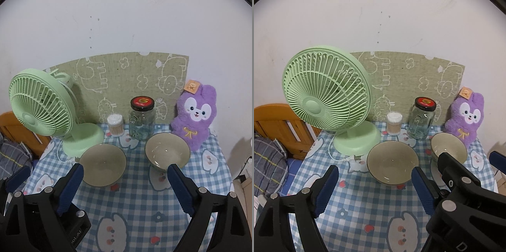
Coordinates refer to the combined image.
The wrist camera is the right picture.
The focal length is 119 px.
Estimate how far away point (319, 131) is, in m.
0.52
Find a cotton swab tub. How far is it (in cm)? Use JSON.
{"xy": [393, 124], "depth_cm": 39.5}
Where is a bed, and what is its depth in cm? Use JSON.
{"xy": [295, 168], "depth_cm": 66.1}
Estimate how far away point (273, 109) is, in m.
0.49
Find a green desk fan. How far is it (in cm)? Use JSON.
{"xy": [326, 91], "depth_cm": 17.8}
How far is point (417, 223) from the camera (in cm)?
21.4
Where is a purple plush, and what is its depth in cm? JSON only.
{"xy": [464, 120], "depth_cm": 31.4}
